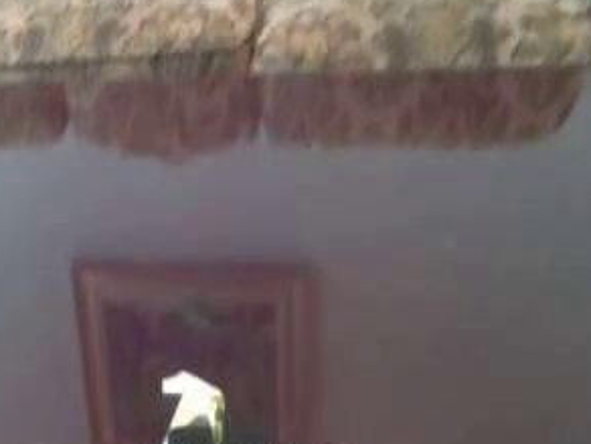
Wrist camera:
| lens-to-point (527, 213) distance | 17.0 inches. |
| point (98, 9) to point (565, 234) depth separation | 24.8 inches. |
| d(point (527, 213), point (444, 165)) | 2.7 inches. |
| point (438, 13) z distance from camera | 40.9 inches. |
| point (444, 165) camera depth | 19.1 inches. |
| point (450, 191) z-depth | 17.8 inches. |
